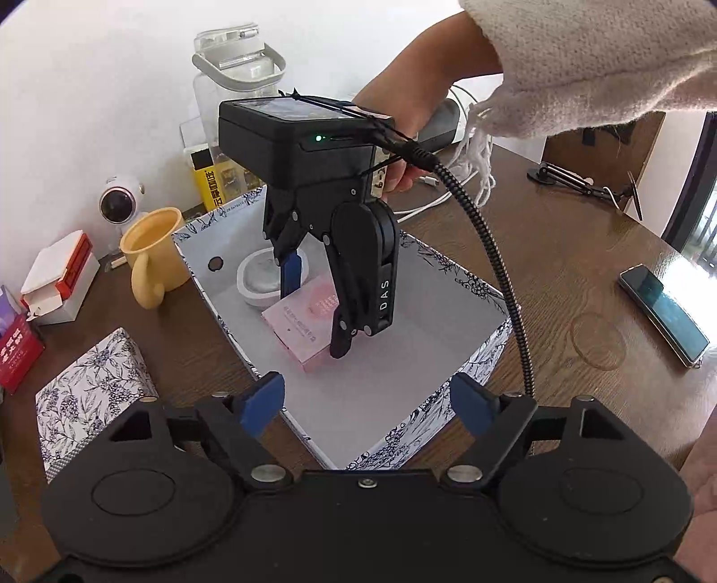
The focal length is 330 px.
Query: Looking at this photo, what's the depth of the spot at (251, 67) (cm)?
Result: ~27.3 centimeters
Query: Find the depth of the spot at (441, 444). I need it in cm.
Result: ~22.8 centimeters
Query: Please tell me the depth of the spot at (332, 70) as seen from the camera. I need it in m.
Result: ~0.489 meters
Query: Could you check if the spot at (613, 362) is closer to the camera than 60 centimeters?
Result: yes
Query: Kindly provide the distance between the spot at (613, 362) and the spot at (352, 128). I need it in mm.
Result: ~307 millimeters
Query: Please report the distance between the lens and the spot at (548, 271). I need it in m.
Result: ~0.343 meters
